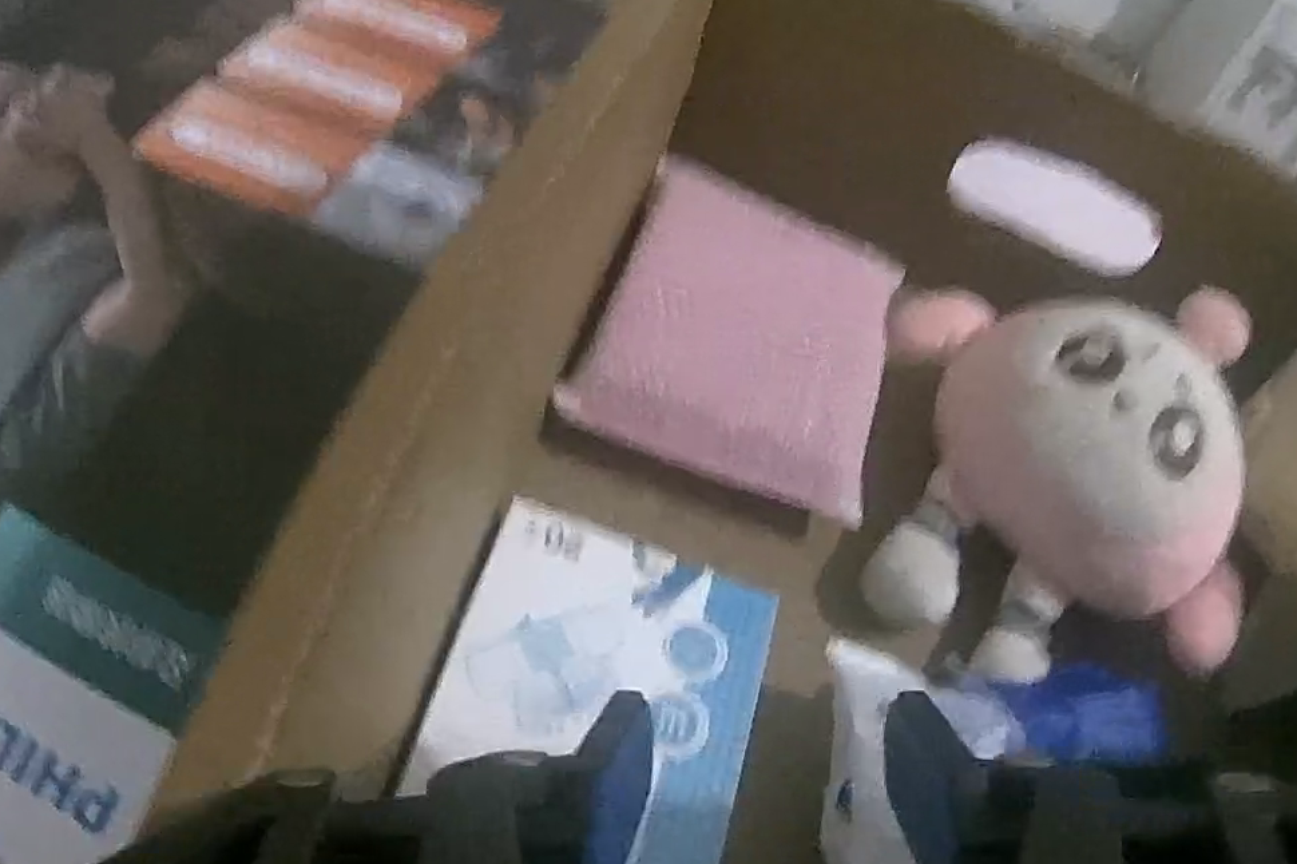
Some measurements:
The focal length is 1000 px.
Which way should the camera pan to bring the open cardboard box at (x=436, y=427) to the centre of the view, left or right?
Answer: left
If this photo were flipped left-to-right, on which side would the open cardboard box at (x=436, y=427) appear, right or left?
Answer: right
